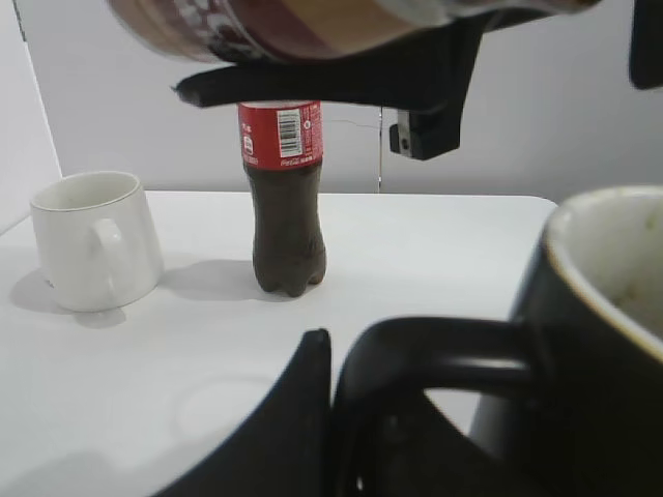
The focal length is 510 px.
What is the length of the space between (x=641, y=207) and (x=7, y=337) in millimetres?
414

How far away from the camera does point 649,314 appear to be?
0.11m

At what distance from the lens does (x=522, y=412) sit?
0.08 meters

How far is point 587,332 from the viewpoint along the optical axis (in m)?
0.07

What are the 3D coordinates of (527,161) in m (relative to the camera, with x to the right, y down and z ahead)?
(0.234, -0.083, 0.611)

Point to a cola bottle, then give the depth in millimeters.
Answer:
(286,198), 379 millimeters

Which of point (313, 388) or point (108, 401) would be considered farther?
point (108, 401)

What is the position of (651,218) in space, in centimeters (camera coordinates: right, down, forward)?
(6.3, -0.2, 10.2)

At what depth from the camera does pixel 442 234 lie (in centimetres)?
50.8

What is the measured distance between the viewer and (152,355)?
35.5 cm

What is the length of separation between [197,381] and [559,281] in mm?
299

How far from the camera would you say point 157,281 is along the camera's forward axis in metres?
0.43

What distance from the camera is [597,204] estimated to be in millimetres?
97

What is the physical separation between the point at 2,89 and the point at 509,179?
0.57 m

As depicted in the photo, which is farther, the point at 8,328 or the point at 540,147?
the point at 540,147

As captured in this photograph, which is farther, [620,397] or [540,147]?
[540,147]

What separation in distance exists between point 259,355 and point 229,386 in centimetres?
3.3

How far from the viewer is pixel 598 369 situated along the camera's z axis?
0.213 feet

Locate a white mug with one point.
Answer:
(92, 239)
